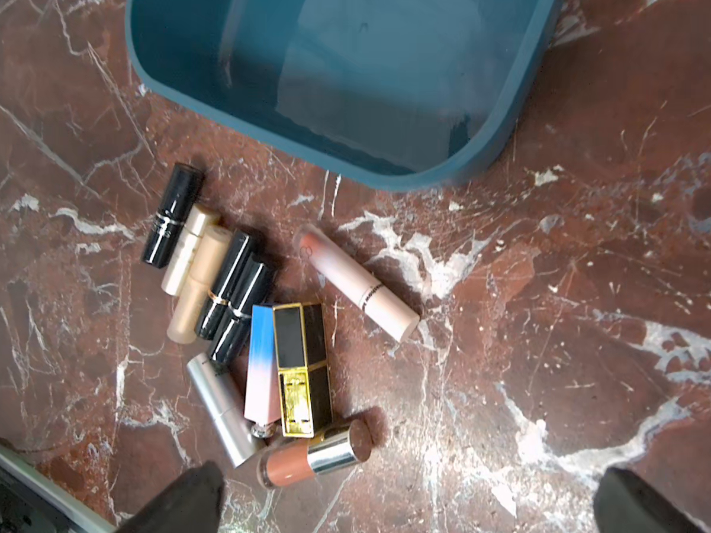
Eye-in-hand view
Input: Is the separation between the glossy black lipstick tube at x=183, y=187 and the tool tip below 20 cm?
Output: No.
